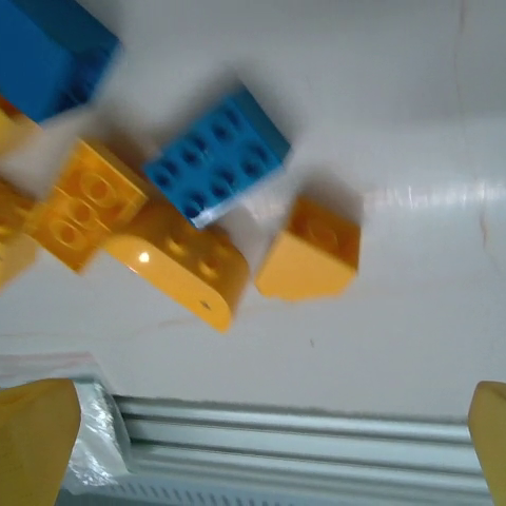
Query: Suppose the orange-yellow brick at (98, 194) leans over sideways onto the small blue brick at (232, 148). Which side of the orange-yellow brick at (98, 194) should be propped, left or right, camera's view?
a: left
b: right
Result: b
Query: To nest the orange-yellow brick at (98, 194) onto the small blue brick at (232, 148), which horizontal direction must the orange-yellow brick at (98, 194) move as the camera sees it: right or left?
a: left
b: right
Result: b
